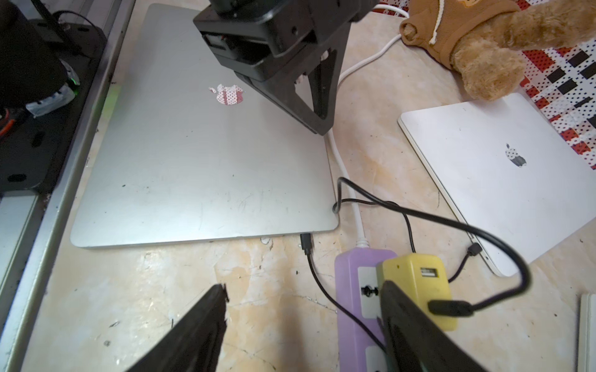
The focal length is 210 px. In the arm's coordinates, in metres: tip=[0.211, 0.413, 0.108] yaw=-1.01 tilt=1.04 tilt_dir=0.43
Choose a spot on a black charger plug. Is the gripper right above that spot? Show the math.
Black charger plug: pixel (307, 243)
Where the gripper would land: (274, 310)
Offset right in the image ≈ 0.024 m
Offset up in the image ≈ 0.050 m
Image right, in the arm's axes = (cos(yaw), sin(yaw)) = (cos(-1.01), sin(-1.01)) = (0.532, -0.847)
Image up, in the arm's axes = (-sin(yaw), cos(yaw)) = (0.847, 0.532)
Move = offset right × image right + offset up × image up = 0.024 × (0.532, -0.847) + 0.050 × (0.847, 0.532) = (0.055, 0.006) m
New position = tip + move = (0.211, 0.413) + (0.055, 0.006) = (0.266, 0.419) m
Distance to move = √(0.055² + 0.006²) = 0.055 m
Lined up (within 0.02 m)? 0.055 ≥ 0.02, so no
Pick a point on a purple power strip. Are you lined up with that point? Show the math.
Purple power strip: pixel (354, 290)
Where the gripper would land: (274, 310)
Offset right in the image ≈ 0.058 m
Offset up in the image ≈ 0.013 m
Image right, in the arm's axes = (cos(yaw), sin(yaw)) = (cos(-1.01), sin(-1.01)) = (0.532, -0.847)
Image up, in the arm's axes = (-sin(yaw), cos(yaw)) = (0.847, 0.532)
Move = offset right × image right + offset up × image up = 0.058 × (0.532, -0.847) + 0.013 × (0.847, 0.532) = (0.042, -0.042) m
New position = tip + move = (0.211, 0.413) + (0.042, -0.042) = (0.253, 0.371) m
Distance to move = √(0.042² + (-0.042)²) = 0.059 m
Lined up (within 0.02 m)? 0.059 ≥ 0.02, so no
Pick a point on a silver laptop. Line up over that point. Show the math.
Silver laptop: pixel (194, 167)
Where the gripper would land: (274, 310)
Offset right in the image ≈ -0.087 m
Offset up in the image ≈ 0.108 m
Image right, in the arm's axes = (cos(yaw), sin(yaw)) = (cos(-1.01), sin(-1.01)) = (0.532, -0.847)
Image up, in the arm's axes = (-sin(yaw), cos(yaw)) = (0.847, 0.532)
Move = offset right × image right + offset up × image up = -0.087 × (0.532, -0.847) + 0.108 × (0.847, 0.532) = (0.045, 0.131) m
New position = tip + move = (0.211, 0.413) + (0.045, 0.131) = (0.256, 0.544) m
Distance to move = √(0.045² + 0.131²) = 0.139 m
Lined up already (within 0.02 m)? 0.139 ≥ 0.02, so no
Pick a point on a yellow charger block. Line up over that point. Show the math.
Yellow charger block: pixel (416, 284)
Where the gripper would land: (274, 310)
Offset right in the image ≈ 0.078 m
Offset up in the image ≈ 0.013 m
Image right, in the arm's axes = (cos(yaw), sin(yaw)) = (cos(-1.01), sin(-1.01)) = (0.532, -0.847)
Image up, in the arm's axes = (-sin(yaw), cos(yaw)) = (0.847, 0.532)
Move = offset right × image right + offset up × image up = 0.078 × (0.532, -0.847) + 0.013 × (0.847, 0.532) = (0.053, -0.059) m
New position = tip + move = (0.211, 0.413) + (0.053, -0.059) = (0.264, 0.354) m
Distance to move = √(0.053² + (-0.059)²) = 0.079 m
Lined up already (within 0.02 m)? 0.079 ≥ 0.02, so no
